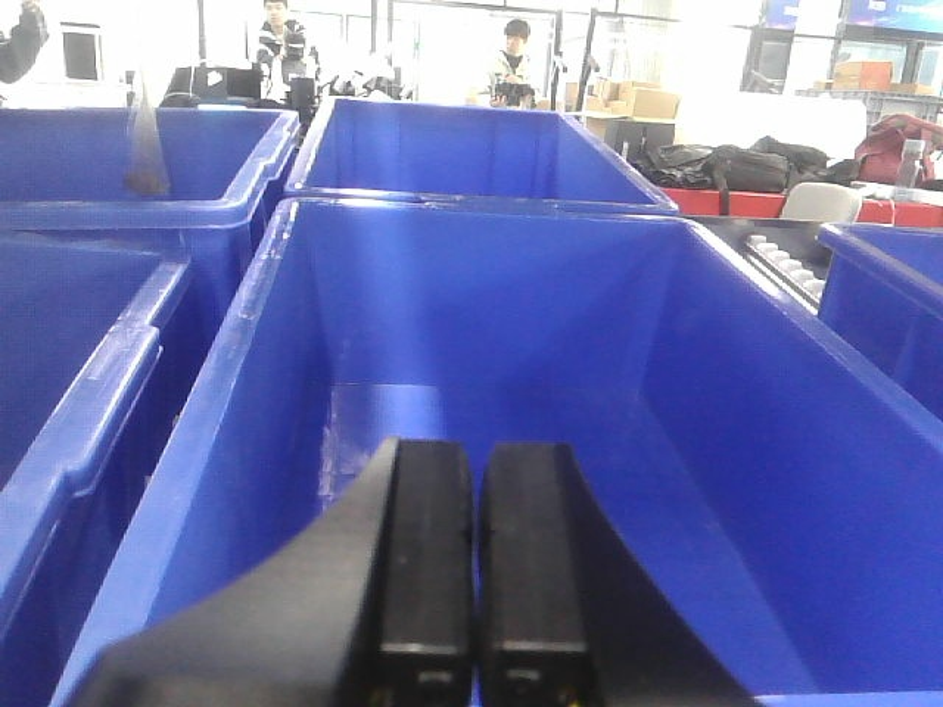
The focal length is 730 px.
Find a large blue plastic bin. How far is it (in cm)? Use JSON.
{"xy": [535, 161], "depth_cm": 104.6}
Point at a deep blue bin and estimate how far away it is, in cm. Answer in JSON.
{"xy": [881, 298], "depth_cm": 57.1}
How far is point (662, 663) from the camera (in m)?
0.07
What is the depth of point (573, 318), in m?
0.65
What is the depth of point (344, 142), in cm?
101.2
